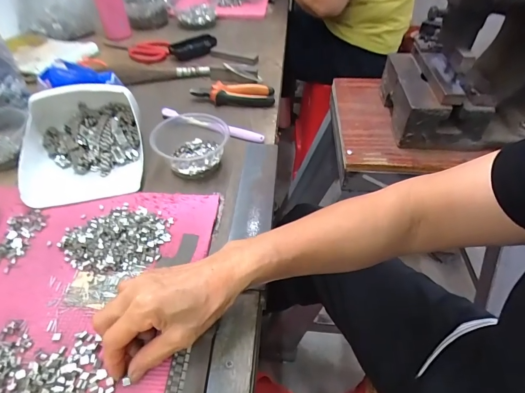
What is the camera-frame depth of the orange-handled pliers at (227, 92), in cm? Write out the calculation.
Edges: (190, 92), (274, 95)
True size parallel to the image plane ≈ 15.8 cm
Size in pixels = √((274 - 190)² + (95 - 92)²) = 84 px
Focal length ≈ 330 px
Depth = focal length × true size / size in pixels = 330 × 15.8 / 84 = 62.1 cm
